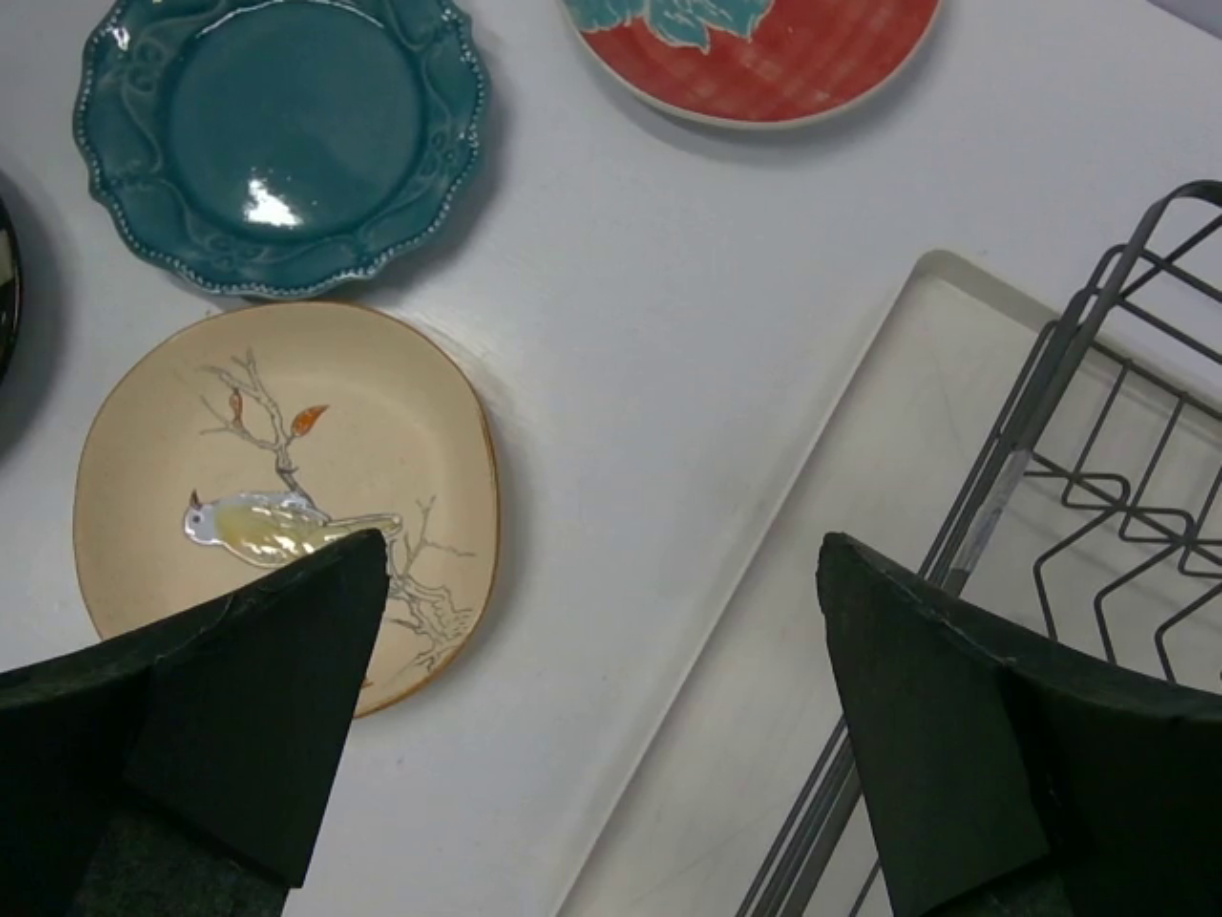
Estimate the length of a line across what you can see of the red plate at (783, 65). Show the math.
Real span: about 15.6 cm
Opposite edges: (602, 63), (904, 63)
Apparent span = 904 - 602 = 302 px
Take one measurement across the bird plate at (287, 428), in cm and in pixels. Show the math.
Real span: about 20.0 cm
Opposite edges: (92, 429), (497, 553)
Apparent span = sqrt((497 - 92)^2 + (553 - 429)^2) = 424 px
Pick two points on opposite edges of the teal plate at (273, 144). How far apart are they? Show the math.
Real span: about 19.7 cm
Opposite edges: (81, 149), (480, 149)
Apparent span = 480 - 81 = 399 px
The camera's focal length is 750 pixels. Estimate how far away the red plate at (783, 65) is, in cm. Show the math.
Depth = focal length * real span / apparent span = 750 * 15.6 / 302 = 38.7 cm
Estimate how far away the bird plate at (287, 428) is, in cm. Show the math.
Depth = focal length * real span / apparent span = 750 * 20.0 / 424 = 35.4 cm
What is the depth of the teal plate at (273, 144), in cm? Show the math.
Depth = focal length * real span / apparent span = 750 * 19.7 / 399 = 37.0 cm
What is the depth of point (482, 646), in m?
0.369
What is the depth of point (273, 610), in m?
0.104
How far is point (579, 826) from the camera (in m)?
0.362
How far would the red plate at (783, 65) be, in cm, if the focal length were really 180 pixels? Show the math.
Depth = focal length * real span / apparent span = 180 * 15.6 / 302 = 9.3 cm
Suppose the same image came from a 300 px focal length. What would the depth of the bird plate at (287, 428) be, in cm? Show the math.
Depth = focal length * real span / apparent span = 300 * 20.0 / 424 = 14.2 cm
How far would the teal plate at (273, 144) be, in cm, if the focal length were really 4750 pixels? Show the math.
Depth = focal length * real span / apparent span = 4750 * 19.7 / 399 = 234.5 cm
